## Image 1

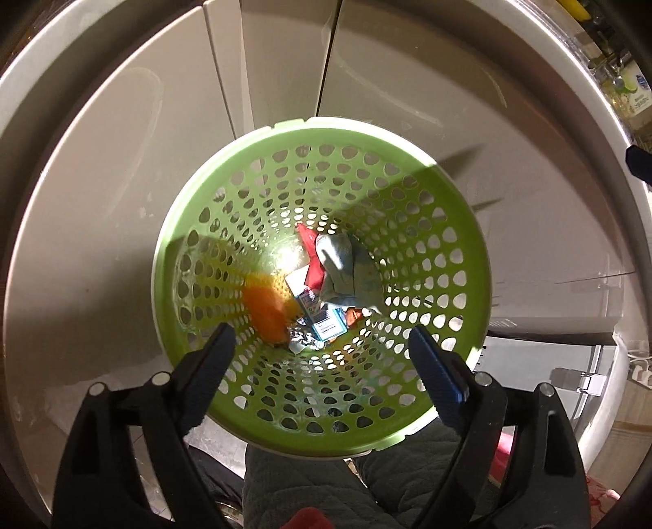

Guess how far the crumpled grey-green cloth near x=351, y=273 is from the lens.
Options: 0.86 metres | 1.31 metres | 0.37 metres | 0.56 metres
0.37 metres
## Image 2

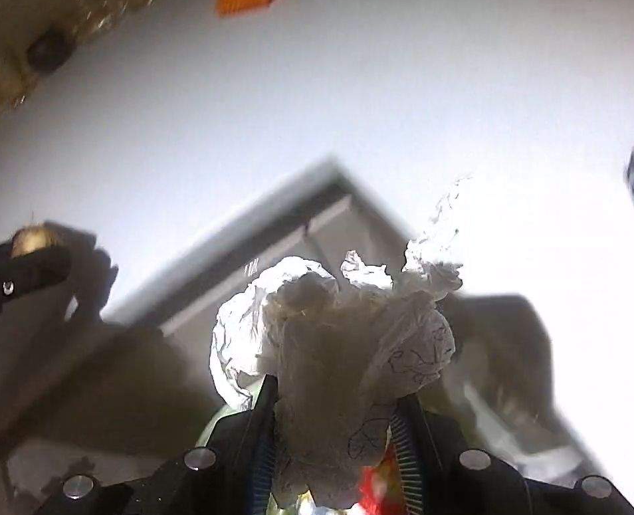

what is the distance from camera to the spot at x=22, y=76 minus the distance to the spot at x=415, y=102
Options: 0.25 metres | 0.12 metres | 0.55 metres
0.25 metres
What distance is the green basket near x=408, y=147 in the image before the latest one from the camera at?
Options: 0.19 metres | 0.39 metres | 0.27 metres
0.19 metres
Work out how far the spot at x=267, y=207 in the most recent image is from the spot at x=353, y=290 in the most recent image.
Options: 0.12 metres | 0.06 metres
0.12 metres
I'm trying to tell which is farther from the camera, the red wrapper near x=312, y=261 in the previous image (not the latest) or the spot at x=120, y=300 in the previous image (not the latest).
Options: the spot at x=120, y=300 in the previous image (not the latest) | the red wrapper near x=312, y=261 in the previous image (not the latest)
the red wrapper near x=312, y=261 in the previous image (not the latest)
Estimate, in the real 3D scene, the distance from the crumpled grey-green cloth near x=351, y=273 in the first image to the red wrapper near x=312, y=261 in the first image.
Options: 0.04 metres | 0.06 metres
0.06 metres
